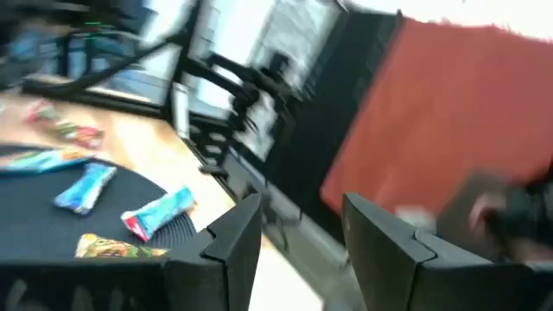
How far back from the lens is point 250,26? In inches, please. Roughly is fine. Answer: Point 250,26 sits about 123 inches away.
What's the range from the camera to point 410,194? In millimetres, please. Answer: About 1550 millimetres.
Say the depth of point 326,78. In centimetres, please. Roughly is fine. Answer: Somewhere near 231 centimetres.
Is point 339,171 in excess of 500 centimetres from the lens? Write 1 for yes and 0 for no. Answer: 0
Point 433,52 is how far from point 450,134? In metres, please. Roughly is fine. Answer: approx 0.48 metres
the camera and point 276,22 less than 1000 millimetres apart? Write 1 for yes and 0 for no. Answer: 0
